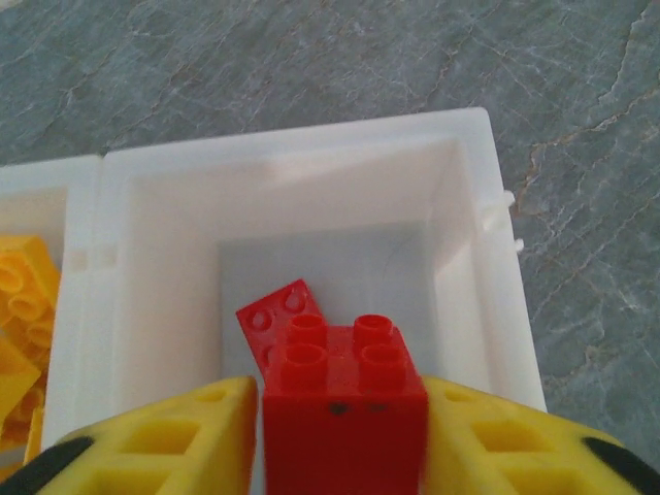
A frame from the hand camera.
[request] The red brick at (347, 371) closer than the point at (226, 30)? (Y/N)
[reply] Y
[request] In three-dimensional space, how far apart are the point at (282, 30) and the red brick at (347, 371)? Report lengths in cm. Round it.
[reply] I get 22 cm.
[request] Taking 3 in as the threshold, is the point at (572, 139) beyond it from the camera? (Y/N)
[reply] Y
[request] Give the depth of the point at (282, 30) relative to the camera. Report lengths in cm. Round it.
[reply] Depth: 23 cm.
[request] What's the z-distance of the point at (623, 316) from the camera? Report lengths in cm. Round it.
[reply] It's roughly 17 cm from the lens.
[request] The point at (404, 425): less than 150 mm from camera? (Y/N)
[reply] Y
